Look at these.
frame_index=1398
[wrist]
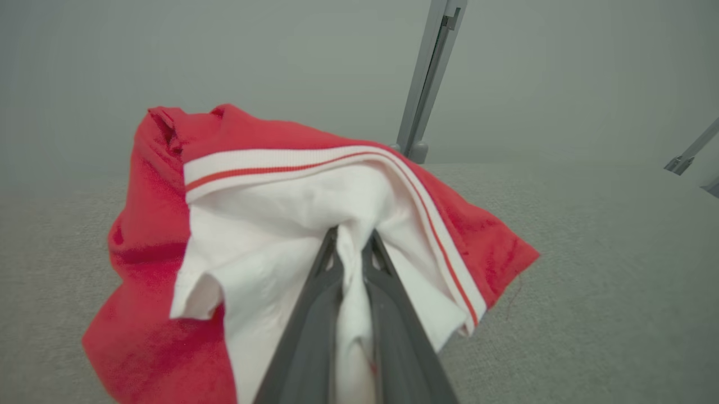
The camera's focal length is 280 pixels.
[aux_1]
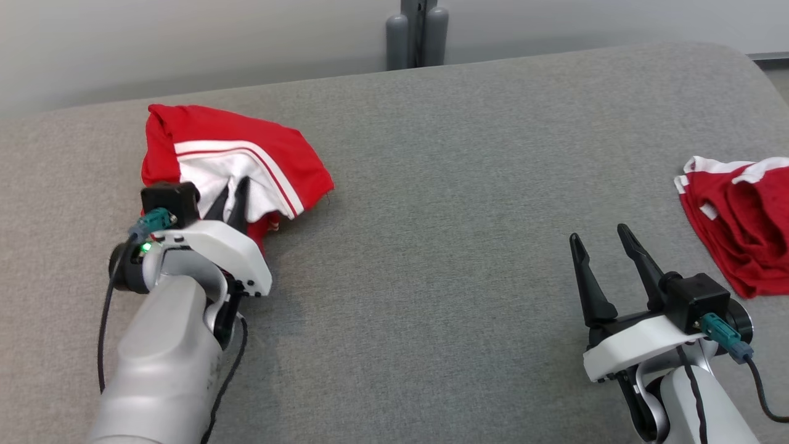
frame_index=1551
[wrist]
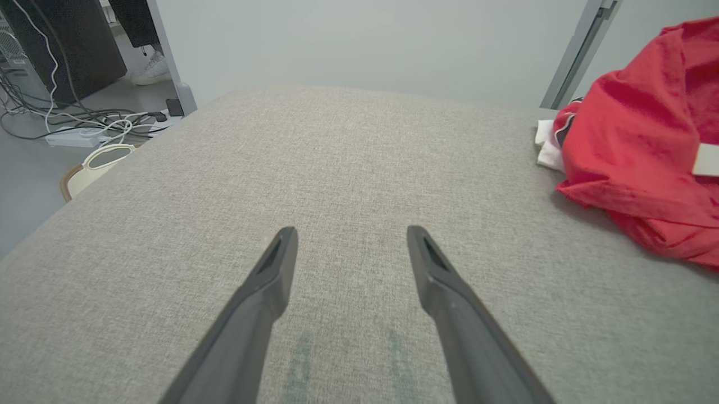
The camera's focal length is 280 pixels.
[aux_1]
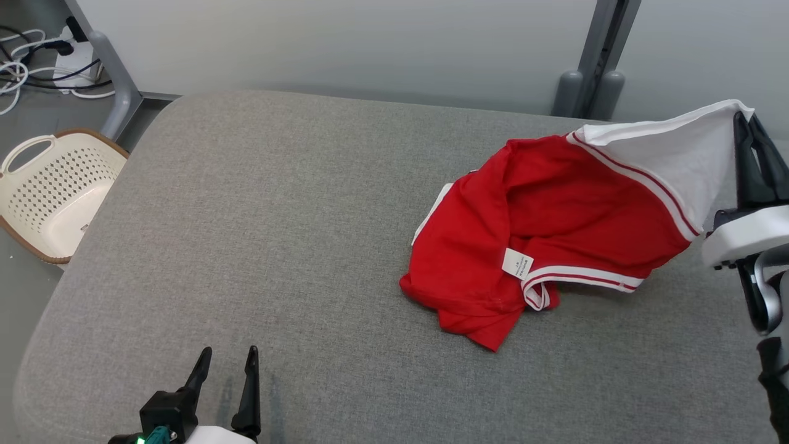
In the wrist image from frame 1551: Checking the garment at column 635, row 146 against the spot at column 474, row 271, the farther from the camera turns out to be the garment at column 635, row 146.
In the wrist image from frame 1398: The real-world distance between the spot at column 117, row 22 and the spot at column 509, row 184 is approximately 57 centimeters.
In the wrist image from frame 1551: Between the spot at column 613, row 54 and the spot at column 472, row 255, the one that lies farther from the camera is the spot at column 613, row 54.
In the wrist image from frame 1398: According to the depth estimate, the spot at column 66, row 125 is 42 centimeters from the camera.
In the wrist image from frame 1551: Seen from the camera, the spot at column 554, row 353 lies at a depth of 14 centimeters.
